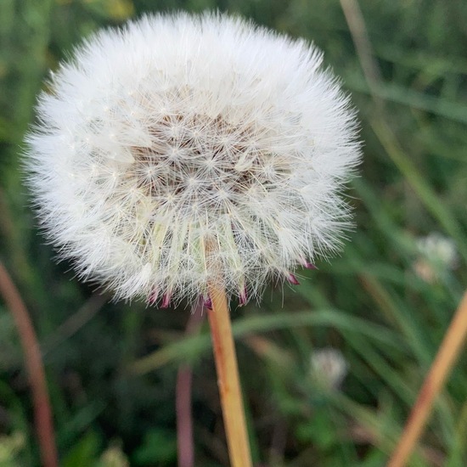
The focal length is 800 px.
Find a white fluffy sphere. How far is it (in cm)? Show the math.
Position in the image: (192, 156)
Endpoints: (29, 169), (357, 146)
Span in pixels = √((357 - 29)² + (169 - 146)²) = 329 px
Real span ≈ 4.5 cm
Distance = focal length · real span / span in pixels = 800 · 4.5 / 329 = 10.9 cm
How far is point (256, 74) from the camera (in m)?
0.112
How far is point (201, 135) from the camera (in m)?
0.108
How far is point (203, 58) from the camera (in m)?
0.111
